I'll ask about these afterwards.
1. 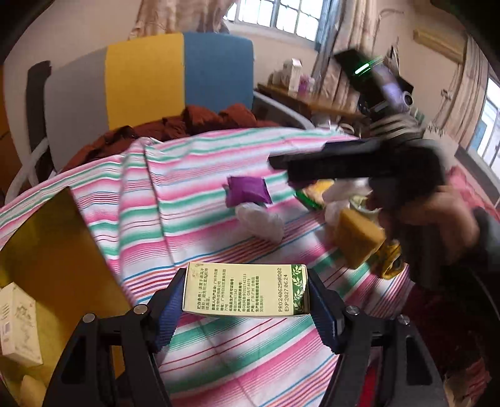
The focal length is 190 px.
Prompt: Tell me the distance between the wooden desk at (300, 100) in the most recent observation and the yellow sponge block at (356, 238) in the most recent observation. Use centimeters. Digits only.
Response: 91.6

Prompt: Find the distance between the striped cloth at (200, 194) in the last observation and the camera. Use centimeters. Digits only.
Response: 29.8

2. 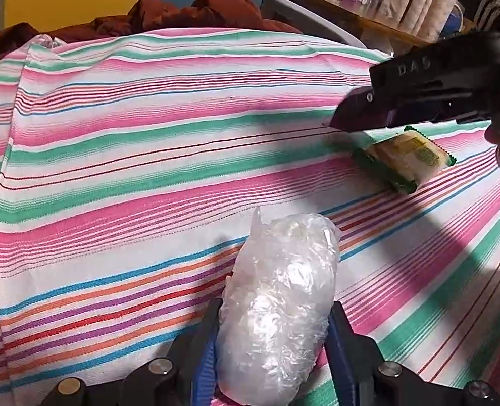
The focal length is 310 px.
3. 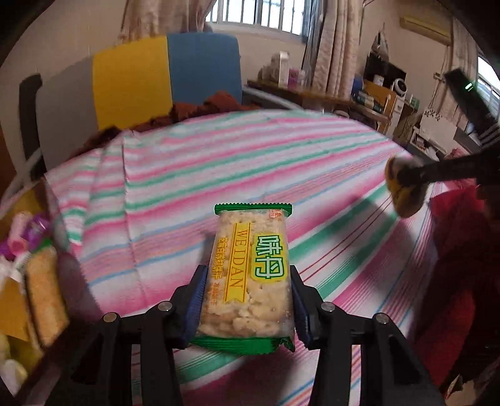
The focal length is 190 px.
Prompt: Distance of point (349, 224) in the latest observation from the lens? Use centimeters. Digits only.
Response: 21.0

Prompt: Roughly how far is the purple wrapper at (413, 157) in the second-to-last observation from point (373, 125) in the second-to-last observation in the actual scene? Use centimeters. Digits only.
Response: 4.3

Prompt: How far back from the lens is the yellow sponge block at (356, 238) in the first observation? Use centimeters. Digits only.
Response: 22.2

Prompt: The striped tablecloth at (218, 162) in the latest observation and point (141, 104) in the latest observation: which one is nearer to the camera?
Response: striped tablecloth at (218, 162) in the latest observation

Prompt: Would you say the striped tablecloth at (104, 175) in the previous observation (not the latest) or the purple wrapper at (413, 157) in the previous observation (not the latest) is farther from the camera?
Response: purple wrapper

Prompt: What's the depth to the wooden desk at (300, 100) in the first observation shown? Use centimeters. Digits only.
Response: 85.1

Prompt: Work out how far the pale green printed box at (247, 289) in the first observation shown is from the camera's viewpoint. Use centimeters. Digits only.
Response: 9.9

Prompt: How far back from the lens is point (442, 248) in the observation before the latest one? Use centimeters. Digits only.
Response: 18.2

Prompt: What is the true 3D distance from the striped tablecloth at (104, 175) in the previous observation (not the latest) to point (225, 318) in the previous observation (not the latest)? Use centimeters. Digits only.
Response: 10.9

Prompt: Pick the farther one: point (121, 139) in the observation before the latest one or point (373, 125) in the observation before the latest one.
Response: point (373, 125) in the observation before the latest one

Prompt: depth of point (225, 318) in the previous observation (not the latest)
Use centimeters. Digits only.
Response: 10.3

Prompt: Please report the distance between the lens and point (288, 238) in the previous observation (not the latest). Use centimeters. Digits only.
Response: 11.8

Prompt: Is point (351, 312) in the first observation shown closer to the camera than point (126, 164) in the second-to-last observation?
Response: yes

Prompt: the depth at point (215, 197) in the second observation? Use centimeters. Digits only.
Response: 16.8

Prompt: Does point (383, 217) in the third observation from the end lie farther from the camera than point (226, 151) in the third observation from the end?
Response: no

